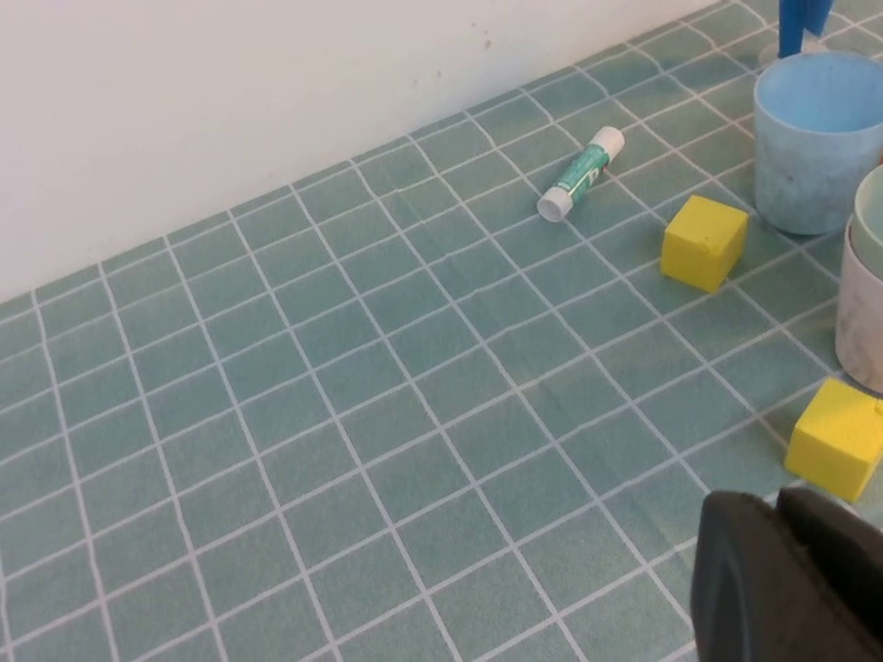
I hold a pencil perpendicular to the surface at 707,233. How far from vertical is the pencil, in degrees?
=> 3 degrees
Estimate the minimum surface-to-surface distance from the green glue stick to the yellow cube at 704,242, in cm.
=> 7.3cm
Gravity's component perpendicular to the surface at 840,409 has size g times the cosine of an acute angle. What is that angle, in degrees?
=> 1 degree
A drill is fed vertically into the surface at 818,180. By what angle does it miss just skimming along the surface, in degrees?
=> 10 degrees
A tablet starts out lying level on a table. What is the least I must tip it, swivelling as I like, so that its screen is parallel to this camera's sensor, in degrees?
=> 42 degrees
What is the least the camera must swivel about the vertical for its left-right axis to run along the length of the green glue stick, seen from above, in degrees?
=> 50 degrees
